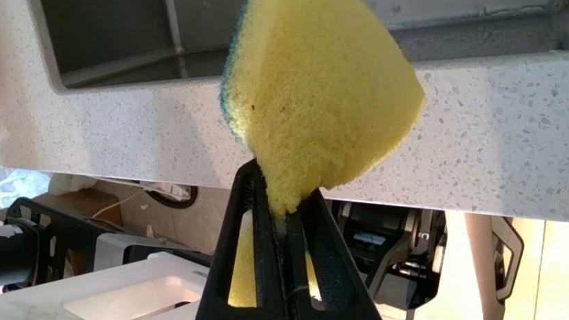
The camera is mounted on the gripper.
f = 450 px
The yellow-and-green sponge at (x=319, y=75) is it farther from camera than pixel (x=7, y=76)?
Nope.
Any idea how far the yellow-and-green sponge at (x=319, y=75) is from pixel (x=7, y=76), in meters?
Looks like 0.558 m.
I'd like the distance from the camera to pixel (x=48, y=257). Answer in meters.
It's 0.601 m away.
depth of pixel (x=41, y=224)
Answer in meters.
It's 0.608 m away.
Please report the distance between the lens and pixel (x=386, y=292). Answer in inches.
Close to 46.4 in.
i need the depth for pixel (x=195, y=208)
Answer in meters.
It's 1.664 m away.
